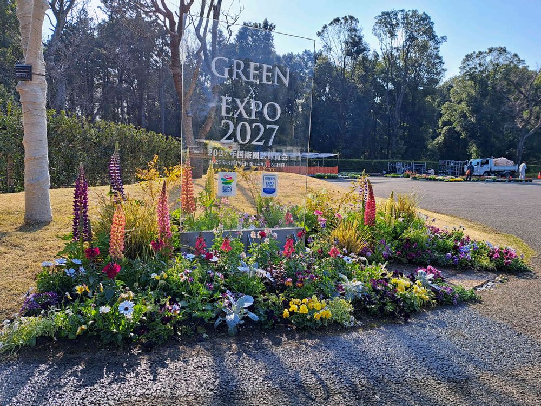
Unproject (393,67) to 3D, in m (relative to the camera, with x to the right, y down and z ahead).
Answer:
(16.36, -18.09, 47.47)

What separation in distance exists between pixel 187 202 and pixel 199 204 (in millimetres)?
227

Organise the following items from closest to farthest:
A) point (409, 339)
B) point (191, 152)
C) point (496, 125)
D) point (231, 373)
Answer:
point (231, 373)
point (409, 339)
point (191, 152)
point (496, 125)

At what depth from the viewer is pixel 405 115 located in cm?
4812

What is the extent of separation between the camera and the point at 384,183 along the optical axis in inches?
875

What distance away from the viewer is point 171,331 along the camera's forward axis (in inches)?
100

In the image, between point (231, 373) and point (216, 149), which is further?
point (216, 149)

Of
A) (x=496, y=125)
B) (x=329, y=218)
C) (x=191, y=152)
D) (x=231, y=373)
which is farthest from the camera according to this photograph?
(x=496, y=125)

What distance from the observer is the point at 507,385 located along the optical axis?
218 cm

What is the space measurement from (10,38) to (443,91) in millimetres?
51950

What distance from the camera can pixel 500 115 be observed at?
41.5 metres

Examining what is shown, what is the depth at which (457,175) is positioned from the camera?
38344 millimetres

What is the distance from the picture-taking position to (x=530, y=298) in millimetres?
3682

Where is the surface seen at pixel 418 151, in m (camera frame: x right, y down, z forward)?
(19.68, -6.80, 47.28)

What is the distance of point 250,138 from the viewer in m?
4.48

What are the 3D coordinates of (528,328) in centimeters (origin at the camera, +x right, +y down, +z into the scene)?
(215, 105, 296)

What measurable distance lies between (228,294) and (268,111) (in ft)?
8.28

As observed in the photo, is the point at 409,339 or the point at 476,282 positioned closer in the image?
the point at 409,339

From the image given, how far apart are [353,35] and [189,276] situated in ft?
163

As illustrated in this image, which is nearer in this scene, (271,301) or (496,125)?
(271,301)

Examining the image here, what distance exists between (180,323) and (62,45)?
83.1ft

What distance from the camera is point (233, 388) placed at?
2.03m

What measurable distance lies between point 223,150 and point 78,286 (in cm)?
223
